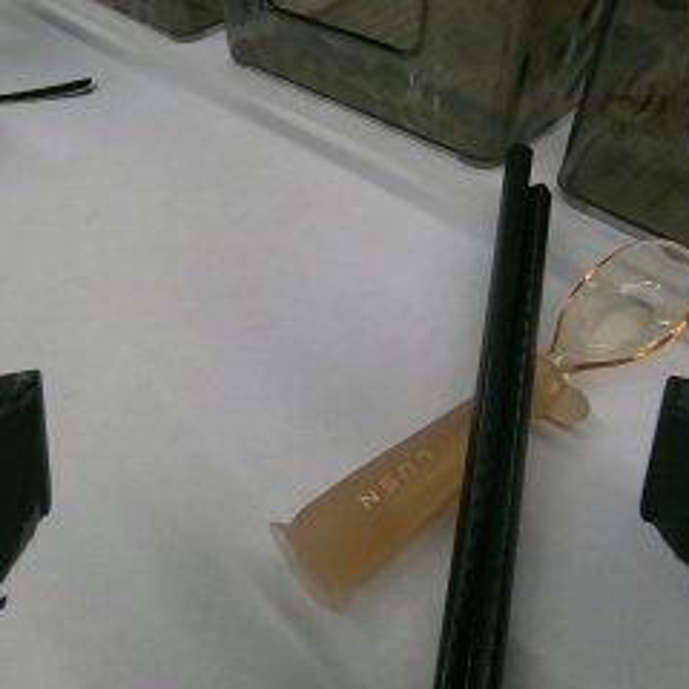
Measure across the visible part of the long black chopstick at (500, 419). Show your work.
Real span ≈ 1.2 cm
Endpoints: (473, 416), (528, 423)
Span in pixels = √((528 − 473)² + (423 − 416)²) = 55 px
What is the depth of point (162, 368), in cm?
17.5
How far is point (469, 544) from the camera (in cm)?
12.3
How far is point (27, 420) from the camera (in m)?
0.08
